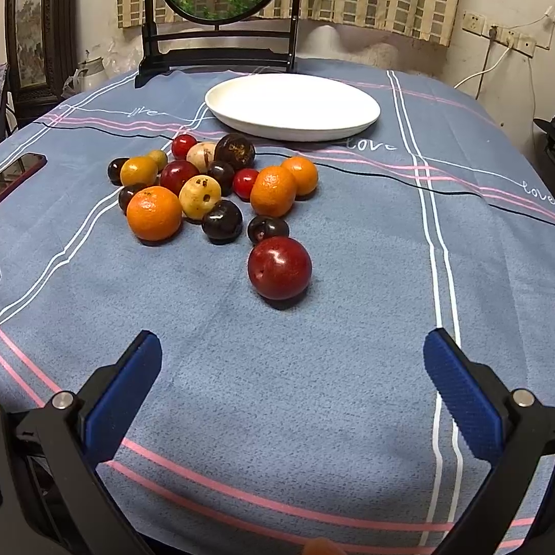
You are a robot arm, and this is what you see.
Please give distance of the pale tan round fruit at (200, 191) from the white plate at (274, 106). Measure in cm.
About 27.8 centimeters apart.
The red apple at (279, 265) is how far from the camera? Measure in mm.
192 millimeters.
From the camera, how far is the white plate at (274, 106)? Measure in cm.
46.2 centimeters.
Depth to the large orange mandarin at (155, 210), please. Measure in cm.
22.3 centimeters or so.
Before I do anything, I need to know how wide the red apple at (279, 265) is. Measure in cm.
About 4.1 centimeters.
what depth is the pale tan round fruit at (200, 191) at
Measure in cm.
About 24.9 centimeters.
